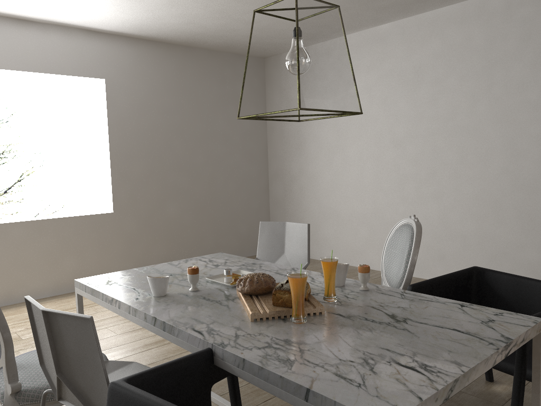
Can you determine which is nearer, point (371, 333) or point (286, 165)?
point (371, 333)

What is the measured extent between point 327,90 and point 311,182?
3.79 metres

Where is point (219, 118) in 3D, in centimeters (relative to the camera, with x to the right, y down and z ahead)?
(-58, -95, 529)

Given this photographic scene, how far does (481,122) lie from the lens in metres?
3.81

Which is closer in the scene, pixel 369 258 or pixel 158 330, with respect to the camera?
pixel 158 330

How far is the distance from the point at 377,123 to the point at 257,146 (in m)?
1.64

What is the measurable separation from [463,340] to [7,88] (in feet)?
14.3

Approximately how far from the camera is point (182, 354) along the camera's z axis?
2773mm

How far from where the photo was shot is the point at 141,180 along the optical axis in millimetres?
4692

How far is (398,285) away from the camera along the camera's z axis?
2.26m

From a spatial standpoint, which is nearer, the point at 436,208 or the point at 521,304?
the point at 521,304

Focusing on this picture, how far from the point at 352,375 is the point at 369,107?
3793 millimetres

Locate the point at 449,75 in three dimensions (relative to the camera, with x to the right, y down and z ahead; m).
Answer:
(1.52, -1.08, 3.98)

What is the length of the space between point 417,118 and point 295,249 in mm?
2085

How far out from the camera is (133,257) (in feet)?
15.3

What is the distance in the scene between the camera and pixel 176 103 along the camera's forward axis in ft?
16.1

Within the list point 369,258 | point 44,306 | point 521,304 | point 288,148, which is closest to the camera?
point 521,304

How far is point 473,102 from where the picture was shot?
3.85 m

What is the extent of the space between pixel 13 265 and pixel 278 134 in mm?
3118

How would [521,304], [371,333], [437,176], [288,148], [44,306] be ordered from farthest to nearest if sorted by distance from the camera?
[288,148] > [437,176] > [44,306] > [521,304] > [371,333]

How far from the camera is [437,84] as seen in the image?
4066 millimetres

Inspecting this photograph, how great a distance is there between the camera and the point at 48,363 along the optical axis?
1.42 m

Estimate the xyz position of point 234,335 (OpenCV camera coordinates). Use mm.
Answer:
(-111, 411, 1456)
